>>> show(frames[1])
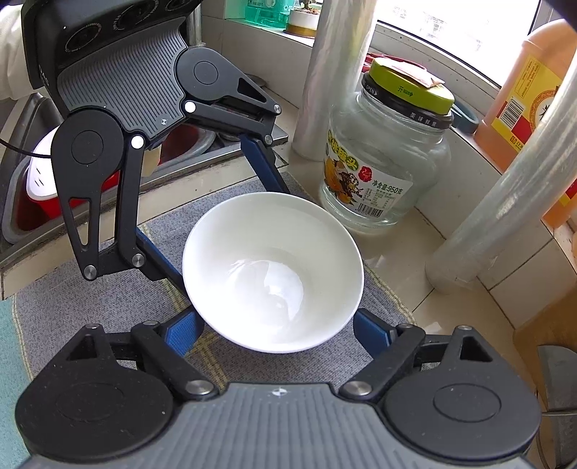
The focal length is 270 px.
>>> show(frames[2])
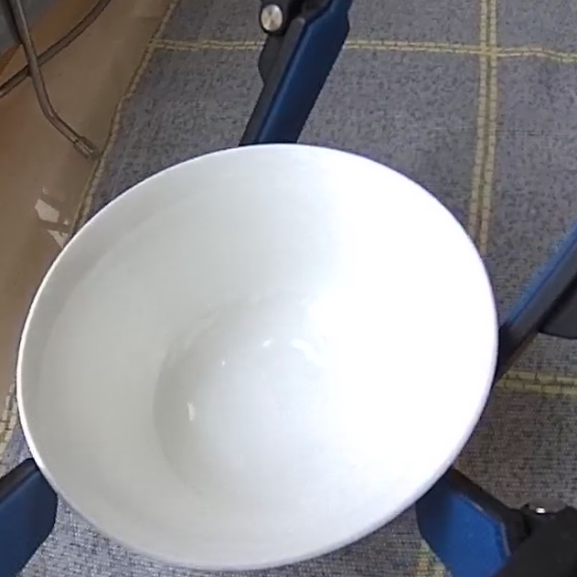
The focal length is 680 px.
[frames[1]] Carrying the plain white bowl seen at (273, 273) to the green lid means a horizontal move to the right in the frame.
